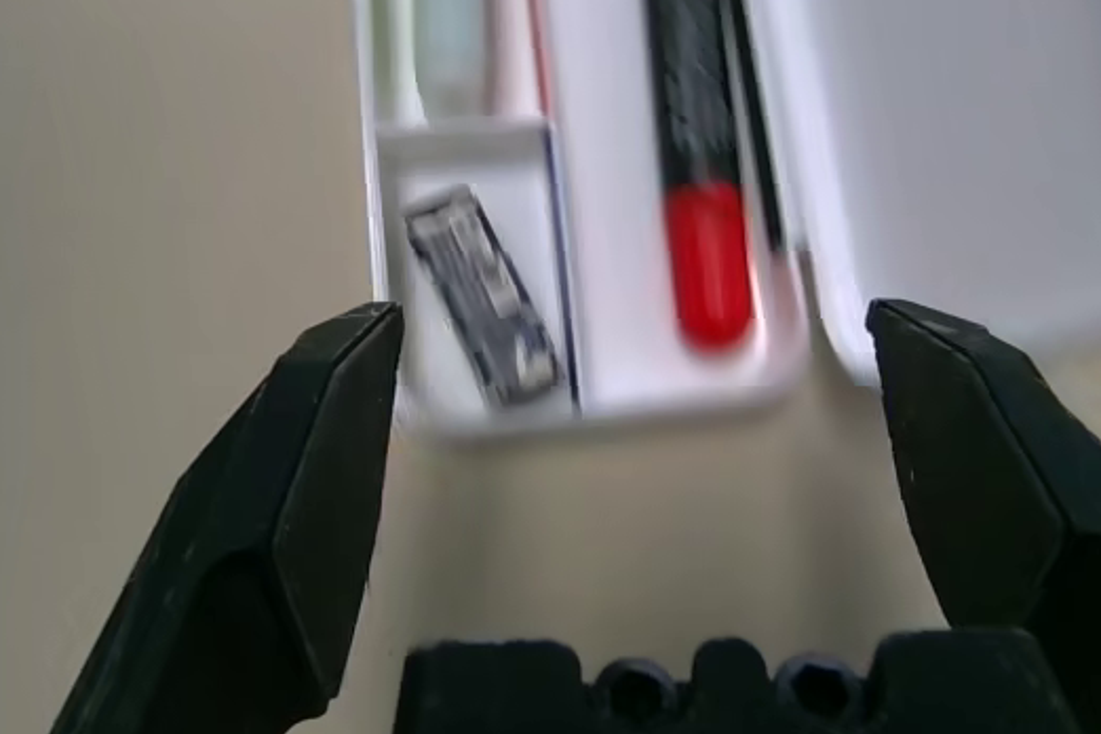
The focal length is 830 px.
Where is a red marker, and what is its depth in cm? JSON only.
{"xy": [694, 117], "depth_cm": 17.0}
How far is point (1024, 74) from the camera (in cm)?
19.2
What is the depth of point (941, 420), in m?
0.10
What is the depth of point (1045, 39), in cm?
19.5
